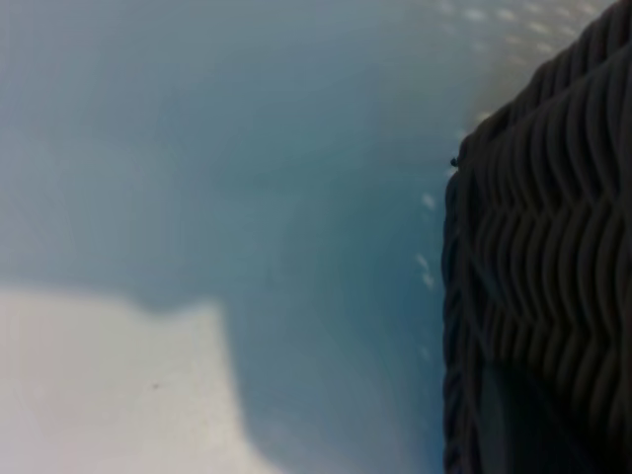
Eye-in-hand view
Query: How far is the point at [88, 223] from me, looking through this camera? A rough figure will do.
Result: 5in
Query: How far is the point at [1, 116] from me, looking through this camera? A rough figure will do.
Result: 5in
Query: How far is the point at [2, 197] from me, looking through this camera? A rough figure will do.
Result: 5in
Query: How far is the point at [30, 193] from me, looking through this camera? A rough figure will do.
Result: 5in
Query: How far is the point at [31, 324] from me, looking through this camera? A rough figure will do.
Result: 5in
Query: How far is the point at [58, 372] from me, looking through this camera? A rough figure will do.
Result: 5in
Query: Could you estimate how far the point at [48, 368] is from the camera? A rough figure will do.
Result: 5in
